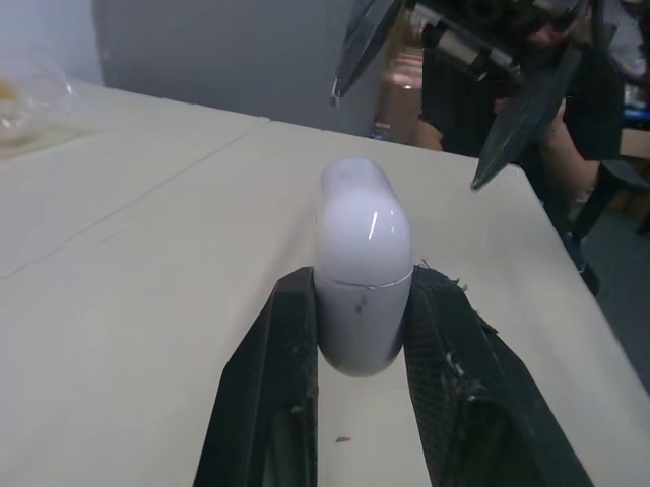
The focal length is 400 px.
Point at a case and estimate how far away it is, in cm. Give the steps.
Location: (364, 258)
Edges: (314, 263), (412, 271)
Size in the image = √((412 − 314)² + (271 − 263)²) = 98 px
Real size ≈ 1.9 cm
Distance = focal length × real size ÷ size in the image = 400 × 1.9 ÷ 98 = 7.8 cm
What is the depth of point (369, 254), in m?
0.073
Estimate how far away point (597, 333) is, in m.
0.273
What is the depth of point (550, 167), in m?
0.884
